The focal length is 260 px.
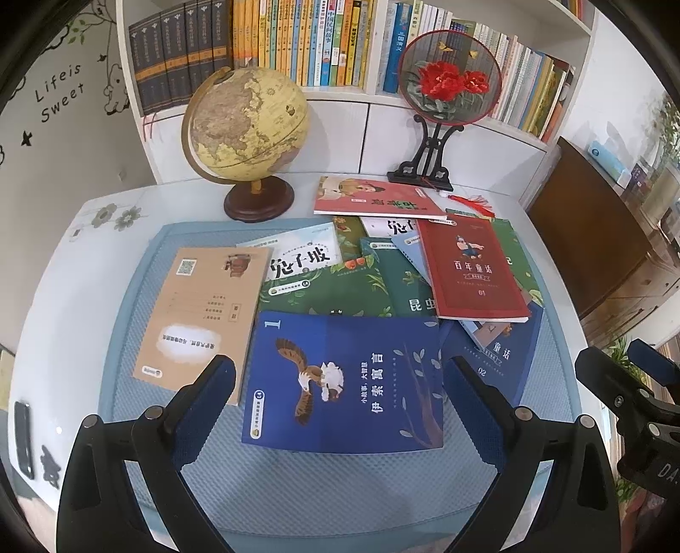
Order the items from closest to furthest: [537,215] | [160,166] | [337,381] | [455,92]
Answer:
[337,381] < [455,92] < [160,166] < [537,215]

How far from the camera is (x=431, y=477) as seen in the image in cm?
22.4

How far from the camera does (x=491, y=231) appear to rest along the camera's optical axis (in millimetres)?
425

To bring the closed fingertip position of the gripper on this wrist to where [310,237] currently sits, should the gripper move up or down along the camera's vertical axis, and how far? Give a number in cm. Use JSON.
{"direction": "up", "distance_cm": 11.1}

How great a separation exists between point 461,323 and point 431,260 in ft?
0.34

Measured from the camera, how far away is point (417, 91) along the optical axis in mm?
354

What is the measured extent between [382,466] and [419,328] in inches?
6.71

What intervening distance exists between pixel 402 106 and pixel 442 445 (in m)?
0.54

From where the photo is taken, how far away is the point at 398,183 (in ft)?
1.66

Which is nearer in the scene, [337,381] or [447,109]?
[337,381]

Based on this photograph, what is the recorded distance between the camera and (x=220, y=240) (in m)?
0.41

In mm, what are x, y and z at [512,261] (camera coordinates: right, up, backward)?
(333, 46, -411)

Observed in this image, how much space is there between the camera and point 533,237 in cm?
48.7

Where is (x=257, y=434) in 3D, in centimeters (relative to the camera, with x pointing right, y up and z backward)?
(-8.4, -15.8, -23.8)

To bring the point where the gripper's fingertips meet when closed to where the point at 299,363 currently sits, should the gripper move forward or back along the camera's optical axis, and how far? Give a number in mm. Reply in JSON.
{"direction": "forward", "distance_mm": 154}

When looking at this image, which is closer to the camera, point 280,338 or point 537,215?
point 280,338

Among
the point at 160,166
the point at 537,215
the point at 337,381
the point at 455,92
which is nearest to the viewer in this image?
the point at 337,381

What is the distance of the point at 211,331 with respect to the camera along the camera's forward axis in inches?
11.79

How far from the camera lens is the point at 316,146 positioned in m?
0.49

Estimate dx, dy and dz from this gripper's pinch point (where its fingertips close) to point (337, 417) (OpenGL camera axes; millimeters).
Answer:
(2, -105, -123)

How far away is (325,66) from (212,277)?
1.394 ft

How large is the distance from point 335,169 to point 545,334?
53.0 cm

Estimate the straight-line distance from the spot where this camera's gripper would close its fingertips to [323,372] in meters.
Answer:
0.16

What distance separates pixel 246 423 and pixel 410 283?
276 millimetres

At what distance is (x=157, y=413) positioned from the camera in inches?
2.43

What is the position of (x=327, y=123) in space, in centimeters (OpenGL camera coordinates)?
(-1.7, 31.7, -44.1)

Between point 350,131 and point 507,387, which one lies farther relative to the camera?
point 350,131
